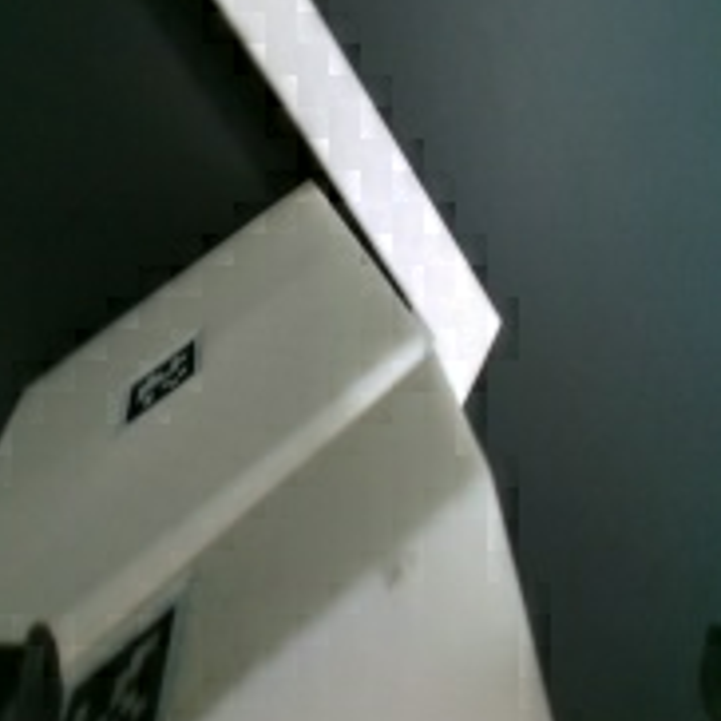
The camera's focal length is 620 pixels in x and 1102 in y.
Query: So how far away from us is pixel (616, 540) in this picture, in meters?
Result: 0.311
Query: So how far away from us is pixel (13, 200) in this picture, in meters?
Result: 0.226
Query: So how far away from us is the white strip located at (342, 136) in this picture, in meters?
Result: 0.224
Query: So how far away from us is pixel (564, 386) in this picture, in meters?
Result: 0.293
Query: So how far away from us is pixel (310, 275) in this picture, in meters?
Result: 0.184
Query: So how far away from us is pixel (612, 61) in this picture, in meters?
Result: 0.276
